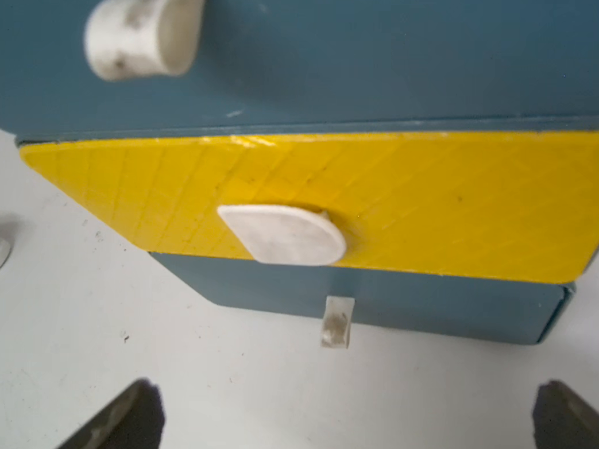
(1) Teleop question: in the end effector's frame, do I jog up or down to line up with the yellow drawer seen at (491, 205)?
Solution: up
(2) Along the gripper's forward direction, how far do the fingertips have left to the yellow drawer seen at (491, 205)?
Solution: 2.7 cm
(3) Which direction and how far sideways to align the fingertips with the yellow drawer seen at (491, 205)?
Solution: 4.0 cm right
